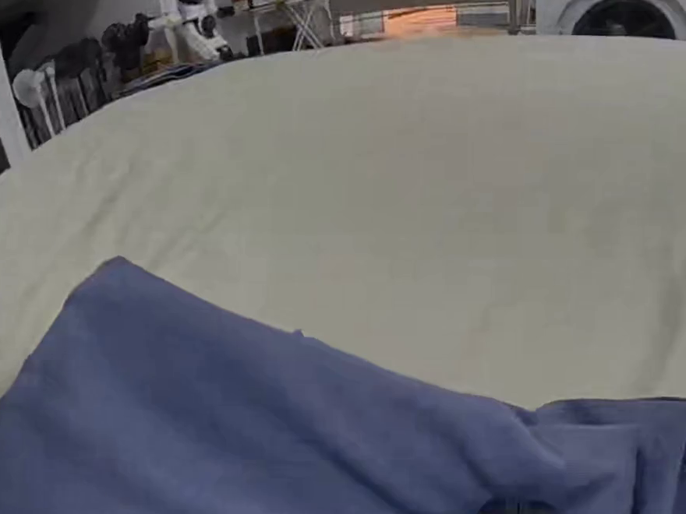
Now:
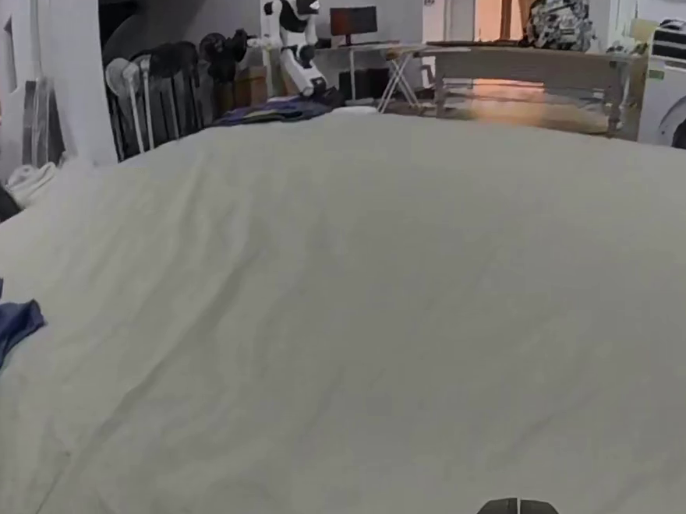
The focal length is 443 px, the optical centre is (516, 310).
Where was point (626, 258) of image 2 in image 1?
[468, 105]
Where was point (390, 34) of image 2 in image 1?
out of view
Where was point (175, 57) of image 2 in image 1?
[80, 56]
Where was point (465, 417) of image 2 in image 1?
[275, 233]
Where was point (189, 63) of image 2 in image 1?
[94, 58]
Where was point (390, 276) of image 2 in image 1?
[240, 156]
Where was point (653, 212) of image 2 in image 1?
[512, 74]
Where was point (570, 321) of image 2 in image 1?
[394, 152]
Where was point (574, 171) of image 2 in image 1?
[441, 58]
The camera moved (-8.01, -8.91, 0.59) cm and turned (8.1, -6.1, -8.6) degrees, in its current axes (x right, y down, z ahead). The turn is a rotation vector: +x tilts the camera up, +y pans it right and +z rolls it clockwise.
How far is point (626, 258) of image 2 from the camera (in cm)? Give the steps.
In image 1: (468, 105)
Lens distortion: too large to triangulate
Depth by eye: about 40.3 cm
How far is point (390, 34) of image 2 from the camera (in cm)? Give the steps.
In image 1: out of view, so can't triangulate
Depth by eye: about 517.8 cm
